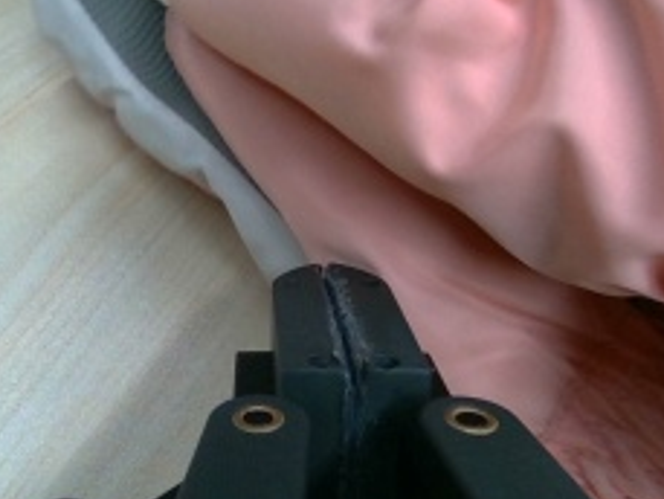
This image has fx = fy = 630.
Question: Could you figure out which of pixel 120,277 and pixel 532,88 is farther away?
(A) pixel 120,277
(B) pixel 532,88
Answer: (A) pixel 120,277

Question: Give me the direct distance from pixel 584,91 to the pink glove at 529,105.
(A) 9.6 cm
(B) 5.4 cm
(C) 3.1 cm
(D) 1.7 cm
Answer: (D) 1.7 cm

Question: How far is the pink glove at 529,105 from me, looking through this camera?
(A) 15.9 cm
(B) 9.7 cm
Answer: (B) 9.7 cm

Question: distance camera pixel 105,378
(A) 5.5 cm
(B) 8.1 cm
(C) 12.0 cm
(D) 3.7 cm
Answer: (C) 12.0 cm

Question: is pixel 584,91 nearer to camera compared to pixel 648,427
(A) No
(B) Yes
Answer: (B) Yes

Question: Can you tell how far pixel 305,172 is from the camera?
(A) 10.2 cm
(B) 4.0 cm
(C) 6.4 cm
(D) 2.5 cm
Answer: (A) 10.2 cm

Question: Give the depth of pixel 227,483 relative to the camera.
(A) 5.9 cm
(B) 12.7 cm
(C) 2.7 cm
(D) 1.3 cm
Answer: (A) 5.9 cm

